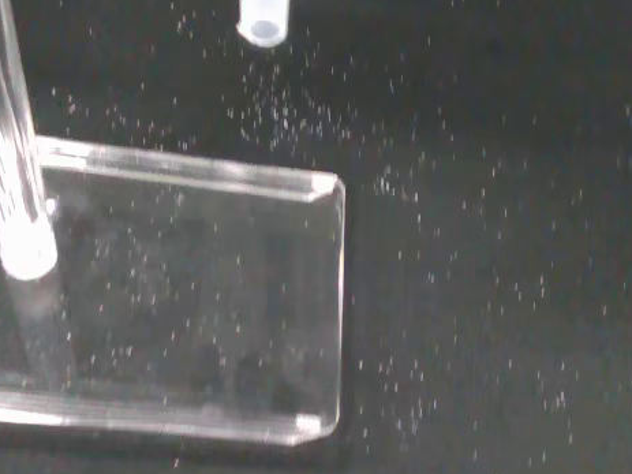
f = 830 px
The z-distance from the camera to pixel [240, 216] is 29.2 cm.
The distance from the camera to pixel [408, 150] is 32.4 cm.
Between pixel [557, 43] and pixel [620, 445], the one lying at greater depth is pixel [557, 43].
Of pixel [175, 364] and pixel [533, 211], the lower depth value goes to pixel [175, 364].
The distance between the lens and pixel [462, 231] is 30.6 cm.
distance from pixel [240, 216] to pixel [408, 150] is roughly 7.5 cm
Taking depth into account, pixel [620, 445] and pixel [533, 211] are 9.2 cm apart.
